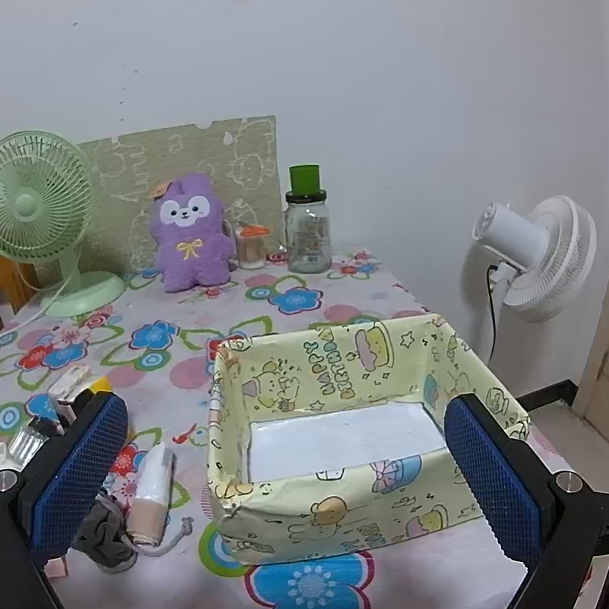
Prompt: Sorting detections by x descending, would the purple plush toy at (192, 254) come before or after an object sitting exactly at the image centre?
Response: After

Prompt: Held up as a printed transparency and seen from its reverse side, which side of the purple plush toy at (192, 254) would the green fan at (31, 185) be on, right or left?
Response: Right

